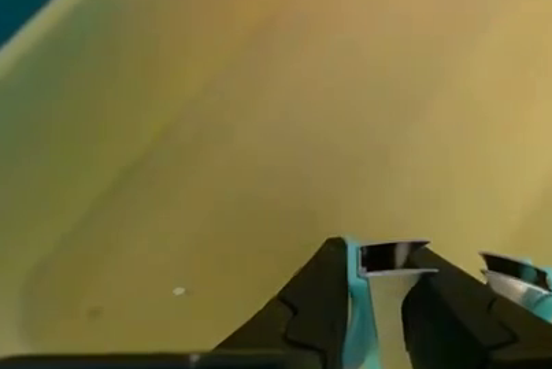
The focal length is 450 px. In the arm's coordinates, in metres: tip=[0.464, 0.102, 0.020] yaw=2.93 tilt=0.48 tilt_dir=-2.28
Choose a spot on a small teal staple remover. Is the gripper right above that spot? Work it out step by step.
Small teal staple remover: at (355, 298)
Spot straight below the gripper: (367, 253)
Offset right in the picture ≈ -0.009 m
Offset up in the picture ≈ -0.007 m
Picture right, in the arm's axes = (cos(yaw), sin(yaw)) = (cos(2.93), sin(2.93)) = (-0.978, 0.210)
Picture up, in the arm's axes = (-sin(yaw), cos(yaw)) = (-0.210, -0.978)
Move = offset right × picture right + offset up × picture up = -0.009 × (-0.978, 0.210) + (-0.007) × (-0.210, -0.978) = (0.010, 0.005) m
Target = tip + move = (0.464, 0.102) + (0.010, 0.005) = (0.474, 0.107) m
Distance to move = √(0.010² + 0.005²) = 0.011 m
Lined up (within 0.02 m)? 0.011 < 0.02, so yes
